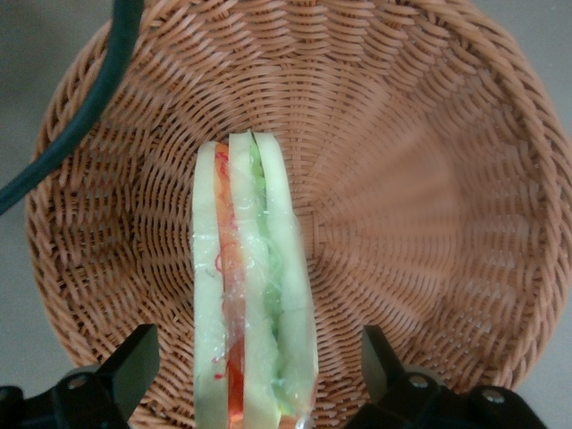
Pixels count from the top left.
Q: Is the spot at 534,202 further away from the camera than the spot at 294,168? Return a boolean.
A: False
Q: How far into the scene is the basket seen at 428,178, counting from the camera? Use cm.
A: About 21.4 cm
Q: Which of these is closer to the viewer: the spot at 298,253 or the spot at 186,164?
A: The spot at 298,253
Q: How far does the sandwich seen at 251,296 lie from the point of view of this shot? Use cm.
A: About 14.6 cm
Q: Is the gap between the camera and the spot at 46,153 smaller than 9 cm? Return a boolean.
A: False
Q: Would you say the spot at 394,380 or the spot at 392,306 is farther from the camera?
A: The spot at 392,306
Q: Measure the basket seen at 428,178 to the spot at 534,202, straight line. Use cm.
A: About 5.7 cm
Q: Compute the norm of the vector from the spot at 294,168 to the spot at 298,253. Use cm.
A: About 7.0 cm
